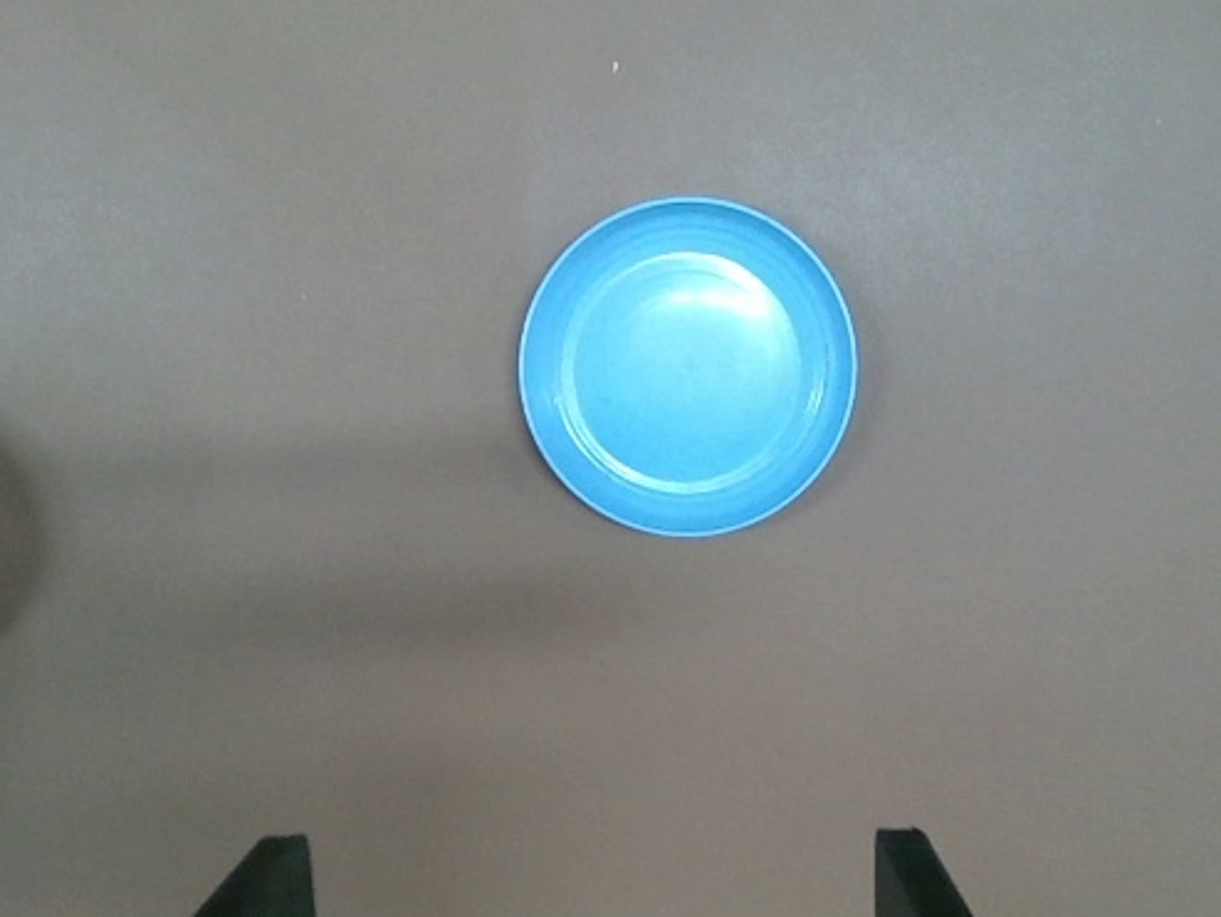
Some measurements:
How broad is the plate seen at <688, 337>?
about 19.8 cm

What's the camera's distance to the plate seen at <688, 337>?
about 57.2 cm

